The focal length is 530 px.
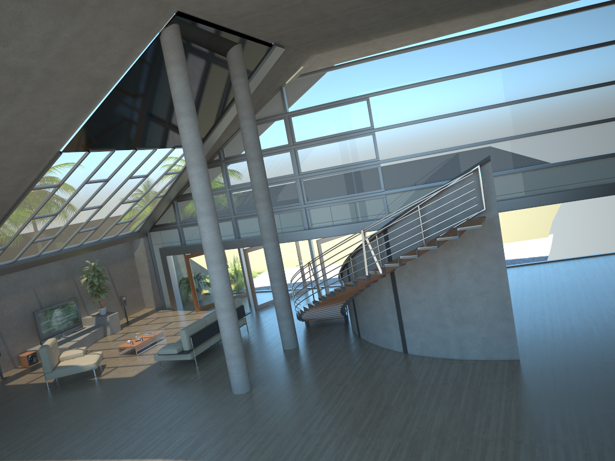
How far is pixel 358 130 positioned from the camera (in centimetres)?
1498

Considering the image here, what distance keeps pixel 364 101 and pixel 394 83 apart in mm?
925

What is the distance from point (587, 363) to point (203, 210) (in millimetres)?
7087

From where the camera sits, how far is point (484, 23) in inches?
586

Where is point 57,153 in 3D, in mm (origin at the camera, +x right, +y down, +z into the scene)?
(-5078, -1558, 10838)

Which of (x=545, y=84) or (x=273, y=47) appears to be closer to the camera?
(x=273, y=47)

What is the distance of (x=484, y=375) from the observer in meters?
9.04

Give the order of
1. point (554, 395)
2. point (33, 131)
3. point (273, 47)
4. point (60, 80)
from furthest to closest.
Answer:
point (273, 47), point (33, 131), point (60, 80), point (554, 395)

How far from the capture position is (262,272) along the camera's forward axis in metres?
16.9

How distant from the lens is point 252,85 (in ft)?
45.5

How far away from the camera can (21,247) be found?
44.8 ft

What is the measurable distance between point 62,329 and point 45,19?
11154 millimetres

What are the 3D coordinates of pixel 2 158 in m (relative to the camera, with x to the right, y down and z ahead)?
(-5.62, -1.33, 9.81)

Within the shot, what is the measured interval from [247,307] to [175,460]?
369 inches

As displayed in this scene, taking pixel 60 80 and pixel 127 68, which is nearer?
pixel 60 80

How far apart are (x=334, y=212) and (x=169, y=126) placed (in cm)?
531

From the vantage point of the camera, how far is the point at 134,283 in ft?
65.1

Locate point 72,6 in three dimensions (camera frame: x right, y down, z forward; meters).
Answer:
(-3.40, -3.23, 7.69)

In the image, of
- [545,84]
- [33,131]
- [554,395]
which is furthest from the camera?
[545,84]

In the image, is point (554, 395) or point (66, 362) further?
point (66, 362)

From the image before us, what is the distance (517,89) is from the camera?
13.9 m

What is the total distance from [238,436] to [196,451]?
2.22 ft

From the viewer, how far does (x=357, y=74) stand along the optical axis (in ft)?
48.5
